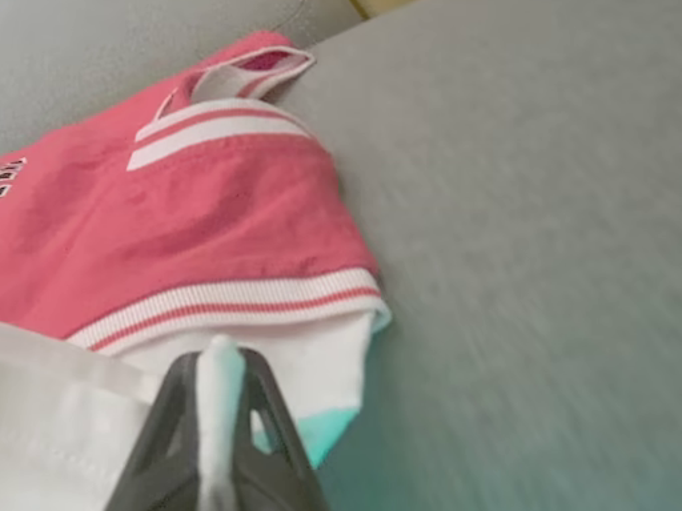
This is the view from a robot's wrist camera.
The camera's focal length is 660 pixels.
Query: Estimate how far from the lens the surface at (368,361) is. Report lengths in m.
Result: 0.152
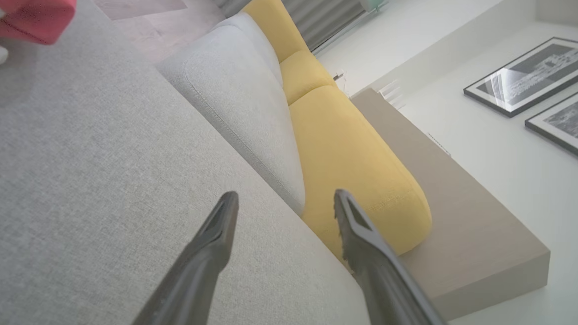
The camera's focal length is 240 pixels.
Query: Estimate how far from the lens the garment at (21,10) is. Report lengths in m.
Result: 0.147
